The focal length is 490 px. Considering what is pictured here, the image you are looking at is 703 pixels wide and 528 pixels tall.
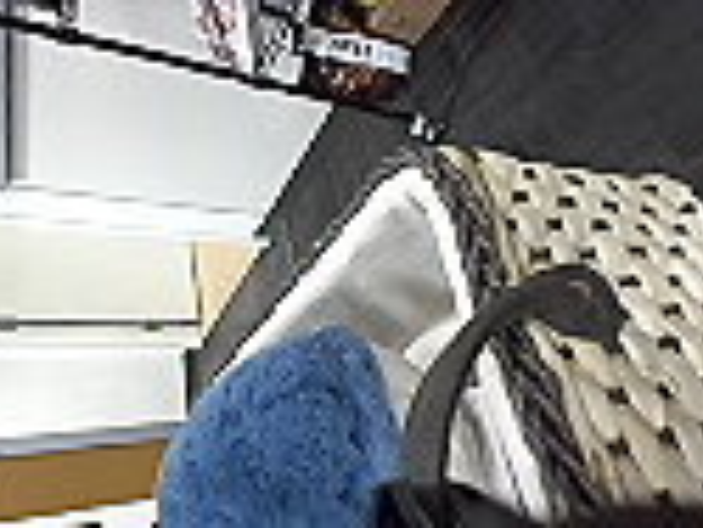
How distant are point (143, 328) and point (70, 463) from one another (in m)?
1.972

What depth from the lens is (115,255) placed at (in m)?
3.147

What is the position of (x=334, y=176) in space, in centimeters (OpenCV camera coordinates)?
(-6.9, -35.5, 200.4)

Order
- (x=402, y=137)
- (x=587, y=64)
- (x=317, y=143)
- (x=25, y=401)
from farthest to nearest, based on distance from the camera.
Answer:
1. (x=25, y=401)
2. (x=317, y=143)
3. (x=402, y=137)
4. (x=587, y=64)

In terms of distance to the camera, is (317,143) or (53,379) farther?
(53,379)

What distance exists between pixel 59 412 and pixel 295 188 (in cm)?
202.4

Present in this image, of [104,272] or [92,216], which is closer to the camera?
[92,216]

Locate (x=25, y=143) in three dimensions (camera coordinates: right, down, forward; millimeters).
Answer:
(-1085, -402, 1605)

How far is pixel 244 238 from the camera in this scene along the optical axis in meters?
2.408

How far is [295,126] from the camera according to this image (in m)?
1.911

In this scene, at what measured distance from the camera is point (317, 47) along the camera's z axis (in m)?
1.182

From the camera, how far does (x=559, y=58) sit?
3.792 ft

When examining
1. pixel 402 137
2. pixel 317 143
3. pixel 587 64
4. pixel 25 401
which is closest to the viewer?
pixel 587 64

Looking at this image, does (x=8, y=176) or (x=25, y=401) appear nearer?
(x=8, y=176)

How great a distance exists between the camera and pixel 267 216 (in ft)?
7.634

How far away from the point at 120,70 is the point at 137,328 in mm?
2133

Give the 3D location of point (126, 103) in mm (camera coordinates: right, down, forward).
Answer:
(-739, -527, 1598)

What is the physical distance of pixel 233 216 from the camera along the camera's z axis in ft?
7.359

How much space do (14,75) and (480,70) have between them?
4.411ft

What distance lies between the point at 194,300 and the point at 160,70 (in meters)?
2.202

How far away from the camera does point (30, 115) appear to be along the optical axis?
1532 millimetres

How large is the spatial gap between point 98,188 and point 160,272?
1.577 meters

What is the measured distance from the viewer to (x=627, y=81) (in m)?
1.020
